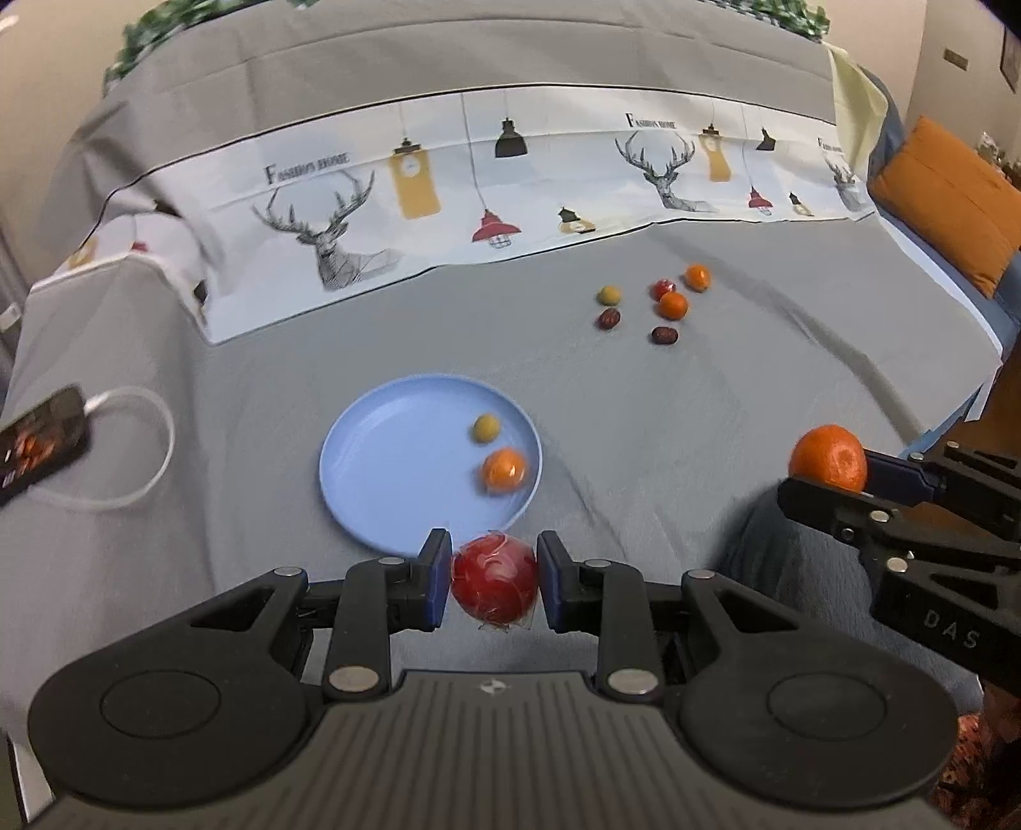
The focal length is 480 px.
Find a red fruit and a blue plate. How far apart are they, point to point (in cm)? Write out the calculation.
Red fruit: at (494, 580), depth ≈ 13.0 cm
Blue plate: at (402, 459), depth ≈ 43.7 cm
Offset across the image ≈ 8.9 cm
Depth offset = 43.7 - 13.0 = 30.7 cm
Straight-line distance = sqrt(offset across the image^2 + depth offset^2) = sqrt(8.9^2 + 30.7^2) = 32.0 cm
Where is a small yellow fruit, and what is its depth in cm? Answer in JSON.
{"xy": [487, 424], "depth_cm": 44.6}
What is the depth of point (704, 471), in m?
0.431
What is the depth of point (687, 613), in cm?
8.7
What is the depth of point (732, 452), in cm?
44.4
